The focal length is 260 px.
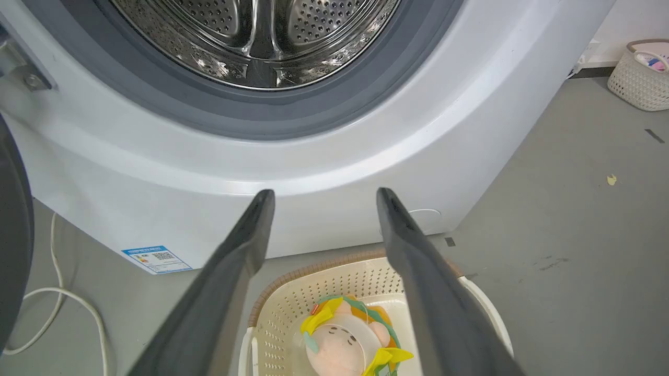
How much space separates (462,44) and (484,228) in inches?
17.97

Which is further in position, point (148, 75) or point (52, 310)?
point (52, 310)

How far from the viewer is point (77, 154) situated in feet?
0.82

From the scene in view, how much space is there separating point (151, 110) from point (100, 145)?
3.00 inches

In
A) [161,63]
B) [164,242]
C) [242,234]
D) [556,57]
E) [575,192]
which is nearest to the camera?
[242,234]

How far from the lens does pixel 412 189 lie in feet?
1.24

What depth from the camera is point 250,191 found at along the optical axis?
336mm

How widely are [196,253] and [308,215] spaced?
216mm

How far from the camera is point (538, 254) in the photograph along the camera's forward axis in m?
0.52

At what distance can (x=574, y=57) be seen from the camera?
9.34 inches

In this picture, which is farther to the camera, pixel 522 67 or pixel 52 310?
pixel 52 310

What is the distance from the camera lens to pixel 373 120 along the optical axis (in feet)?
0.96

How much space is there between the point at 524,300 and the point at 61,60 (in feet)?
2.38

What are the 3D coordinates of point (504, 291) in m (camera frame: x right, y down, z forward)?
(0.336, 0.213, 0.478)

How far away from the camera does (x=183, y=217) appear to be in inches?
13.86

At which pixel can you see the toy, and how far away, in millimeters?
[339, 344], 305 millimeters

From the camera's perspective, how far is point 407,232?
0.08 metres

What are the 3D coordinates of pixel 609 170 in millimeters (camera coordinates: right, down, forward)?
(760, -28, 649)
